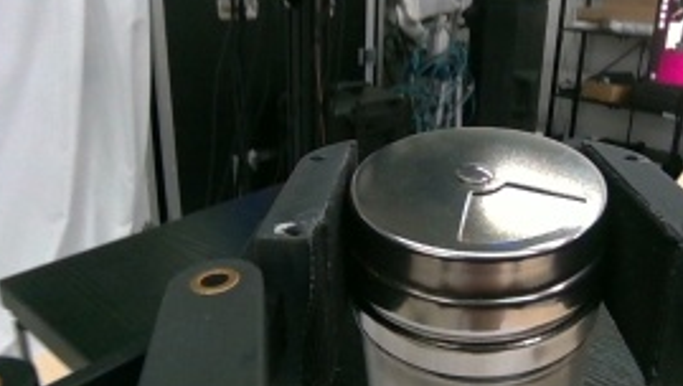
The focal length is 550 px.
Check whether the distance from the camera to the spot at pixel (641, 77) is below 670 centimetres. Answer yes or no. Yes
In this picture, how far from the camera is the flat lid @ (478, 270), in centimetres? 6.5
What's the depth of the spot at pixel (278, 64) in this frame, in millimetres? 2217
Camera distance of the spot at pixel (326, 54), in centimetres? 148.3
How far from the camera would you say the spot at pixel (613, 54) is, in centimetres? 291.6
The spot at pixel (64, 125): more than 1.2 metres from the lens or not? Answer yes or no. Yes
